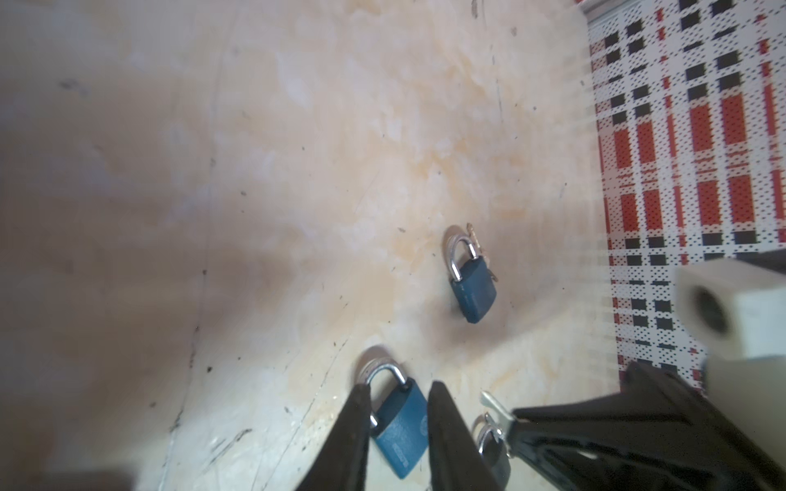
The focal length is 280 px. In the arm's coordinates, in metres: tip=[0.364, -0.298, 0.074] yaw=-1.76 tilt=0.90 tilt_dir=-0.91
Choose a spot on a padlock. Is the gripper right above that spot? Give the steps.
Padlock: at (473, 289)
Spot straight below the gripper: (318, 366)
Gap right in the picture ≈ 0.114 m
Gap up in the picture ≈ 0.036 m
Picture right, in the arm's axes = (cos(yaw), sin(yaw)) = (cos(-1.76), sin(-1.76)) = (-0.188, -0.982)
Picture up, in the arm's axes = (-sin(yaw), cos(yaw)) = (0.982, -0.188)
Move = gap right × picture right + gap up × picture up = 0.114 × (-0.188, -0.982) + 0.036 × (0.982, -0.188) = (0.014, -0.119) m
New position = tip + move = (0.364, -0.298) + (0.014, -0.119) = (0.378, -0.417) m
Length of the move = √(0.014² + (-0.119)²) = 0.120 m
Lined up (within 0.02 m)? 0.120 ≥ 0.02, so no
